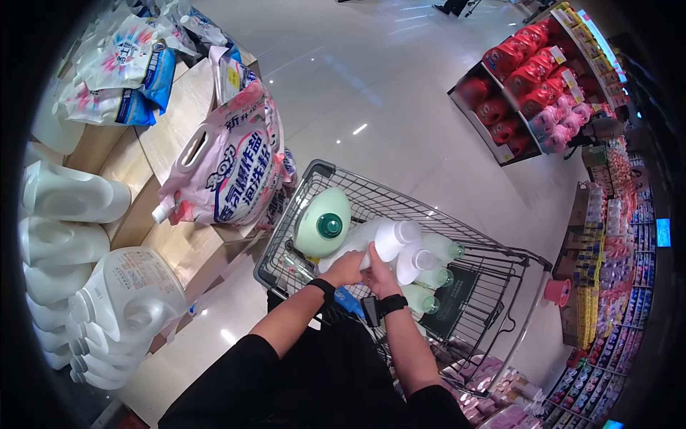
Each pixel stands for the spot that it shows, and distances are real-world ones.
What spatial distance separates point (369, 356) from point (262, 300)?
86.0cm

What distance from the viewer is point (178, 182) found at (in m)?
0.310

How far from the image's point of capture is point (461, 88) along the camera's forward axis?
1.445m

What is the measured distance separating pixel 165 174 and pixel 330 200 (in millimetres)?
415

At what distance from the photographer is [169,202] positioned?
30.6 cm

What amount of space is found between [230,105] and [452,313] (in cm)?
87.9

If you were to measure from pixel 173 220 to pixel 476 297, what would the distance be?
90.1 centimetres

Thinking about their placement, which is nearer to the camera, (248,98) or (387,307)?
(248,98)

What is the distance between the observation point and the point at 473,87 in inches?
52.29

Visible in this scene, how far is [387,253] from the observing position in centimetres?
56.6

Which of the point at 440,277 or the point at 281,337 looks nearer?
the point at 281,337

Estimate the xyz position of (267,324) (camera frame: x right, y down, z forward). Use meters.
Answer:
(-0.145, 0.169, 0.321)

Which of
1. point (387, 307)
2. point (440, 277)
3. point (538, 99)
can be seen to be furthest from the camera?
point (538, 99)

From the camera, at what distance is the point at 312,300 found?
0.404 metres

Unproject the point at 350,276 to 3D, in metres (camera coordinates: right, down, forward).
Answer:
(-0.007, 0.121, 0.490)

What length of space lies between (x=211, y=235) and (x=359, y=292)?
61.9 centimetres

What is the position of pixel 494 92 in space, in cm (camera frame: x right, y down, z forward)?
(112.5, -104.9, 125.3)

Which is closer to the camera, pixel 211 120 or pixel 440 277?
pixel 211 120

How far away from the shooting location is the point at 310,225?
560 mm

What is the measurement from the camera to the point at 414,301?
66.4 cm

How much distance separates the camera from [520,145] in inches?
56.21

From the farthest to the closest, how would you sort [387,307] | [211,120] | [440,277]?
[440,277] > [387,307] > [211,120]

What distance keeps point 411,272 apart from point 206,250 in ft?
1.869
